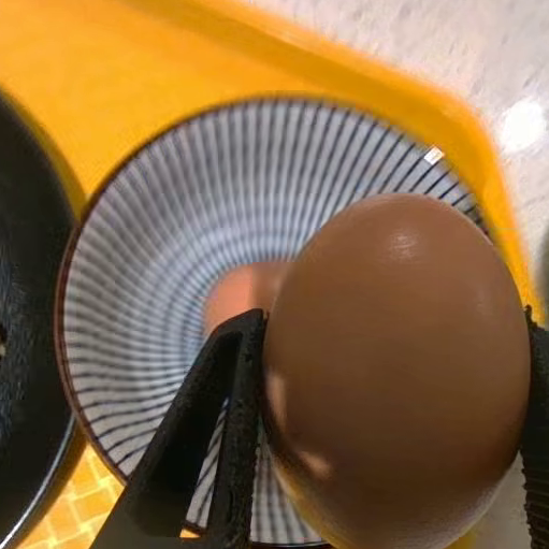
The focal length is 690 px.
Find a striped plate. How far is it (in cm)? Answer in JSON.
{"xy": [214, 203], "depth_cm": 18.5}
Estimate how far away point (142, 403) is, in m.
0.178
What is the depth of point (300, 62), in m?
0.237
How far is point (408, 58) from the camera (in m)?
0.259
